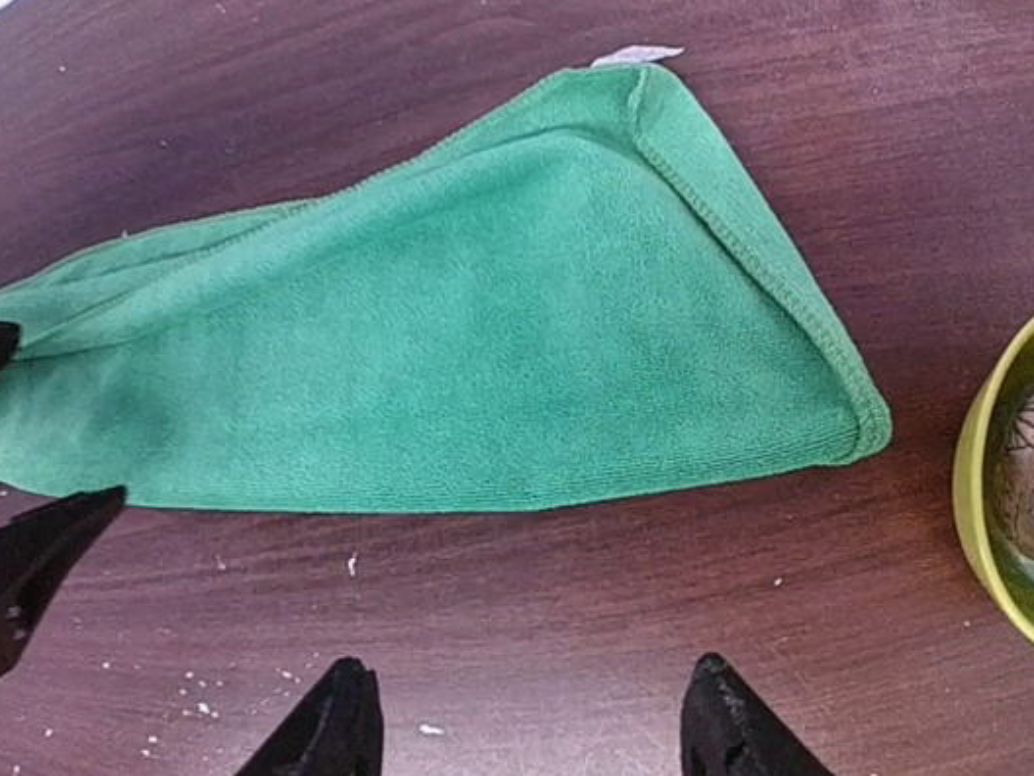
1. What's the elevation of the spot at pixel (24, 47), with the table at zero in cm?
0.0 cm
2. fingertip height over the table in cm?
12.8 cm
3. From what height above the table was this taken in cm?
22.8 cm
